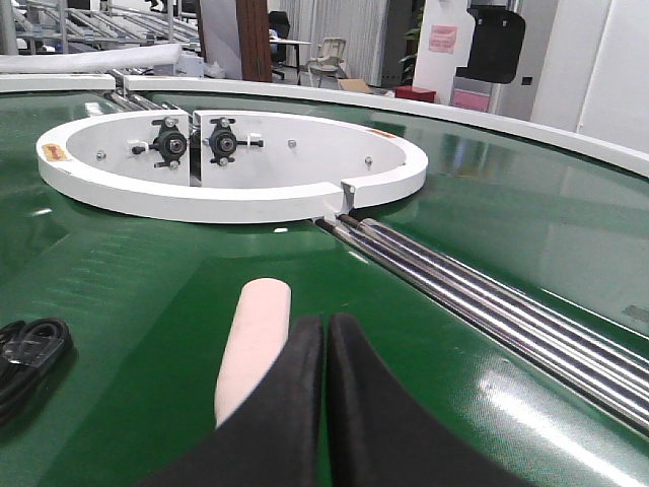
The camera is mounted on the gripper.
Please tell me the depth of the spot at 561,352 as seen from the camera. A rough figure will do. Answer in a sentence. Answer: In this image, the depth of the spot at 561,352 is roughly 43 cm.
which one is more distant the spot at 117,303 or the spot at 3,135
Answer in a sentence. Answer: Between the spot at 117,303 and the spot at 3,135, the one lying at greater depth is the spot at 3,135.
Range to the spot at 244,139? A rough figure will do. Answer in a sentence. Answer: Relative to the camera, the spot at 244,139 sits at a depth of 113 cm.
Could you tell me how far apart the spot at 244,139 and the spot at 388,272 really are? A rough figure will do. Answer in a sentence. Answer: From the spot at 244,139 to the spot at 388,272 it is 68 cm.
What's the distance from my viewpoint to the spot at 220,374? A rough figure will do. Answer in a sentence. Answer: The spot at 220,374 lies at roughly 29 cm from the camera.
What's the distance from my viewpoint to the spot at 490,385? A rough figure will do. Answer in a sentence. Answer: The spot at 490,385 lies at roughly 39 cm from the camera.
